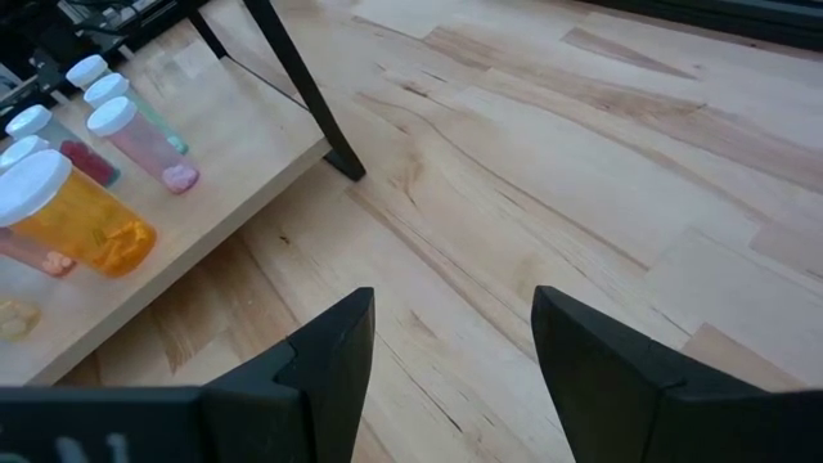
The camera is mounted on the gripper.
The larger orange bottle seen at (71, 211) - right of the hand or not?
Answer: no
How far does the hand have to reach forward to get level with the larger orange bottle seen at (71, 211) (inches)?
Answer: 4.2
